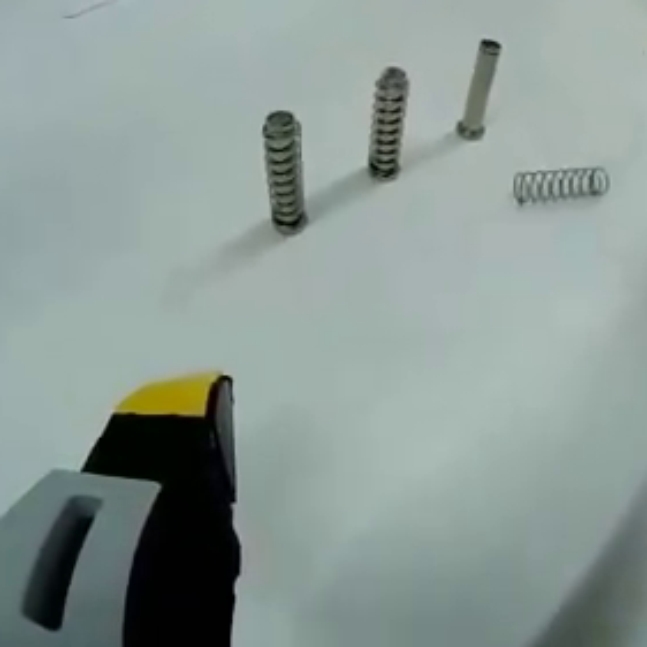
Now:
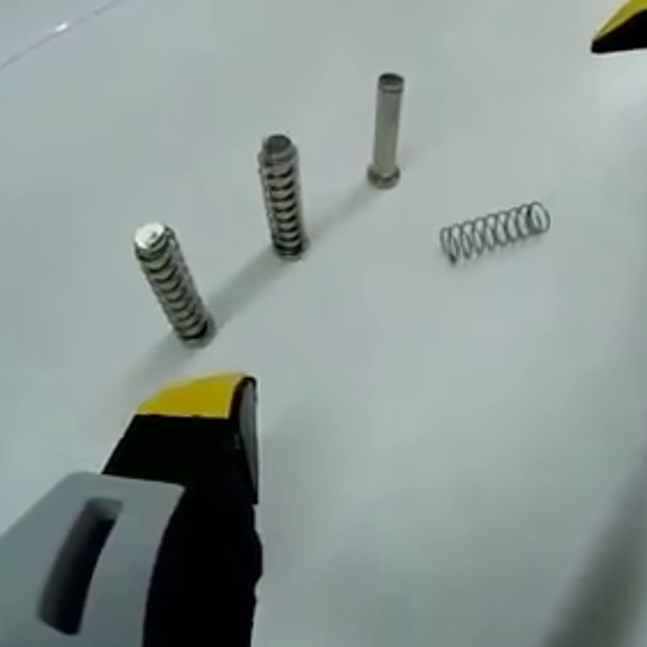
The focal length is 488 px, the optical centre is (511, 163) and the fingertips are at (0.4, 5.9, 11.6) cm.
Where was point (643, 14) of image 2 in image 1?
out of view
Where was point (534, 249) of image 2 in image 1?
[592, 208]
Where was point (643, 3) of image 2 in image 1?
out of view
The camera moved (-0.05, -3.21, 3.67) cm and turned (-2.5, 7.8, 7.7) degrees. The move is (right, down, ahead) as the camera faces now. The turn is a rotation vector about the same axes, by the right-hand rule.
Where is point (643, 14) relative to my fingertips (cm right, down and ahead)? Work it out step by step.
In image 1: out of view, so can't triangulate
Depth ~ 23.2 cm
Right of the camera ~ 6.7 cm
Down from the camera ~ -7.5 cm
From the fingertips = (right, down, depth) - fingertips = (6.7, -7.5, 23.2) - (0.4, 5.9, 11.6) = (6.3, -13.4, 11.6) cm
Between the fingers? no
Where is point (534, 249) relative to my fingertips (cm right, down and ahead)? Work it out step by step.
In image 1: (592, 208)
Lens distortion: small
Corrected for the turn = (592, 208) rotated by (2.5, -7.8, -7.7) degrees = (529, 180)
Shift in y = 180 - 249 = -69 px
Pixels from centre = 180 - 163 = 17 px
Depth = (focal length * move down - pixels from centre * move ahead) / shift = (488 * (-3.21) - 17 * 3.67) / (-69) = (-1566.48 - 62.39) / (-69) = -1628.87 / (-69) = 23.6 cm
Right of the camera = (x - centre x) * depth / focal length = (534 - 511) * 23.6 / 488 = 1.1 cm
Down from the camera = (y - centre y) * depth / focal length = (249 - 163) * 23.6 / 488 = 4.2 cm
From the fingertips = (right, down, depth) - fingertips = (1.1, 4.2, 23.6) - (0.4, 5.9, 11.6) = (0.7, -1.7, 12.0) cm
Between the fingers? no
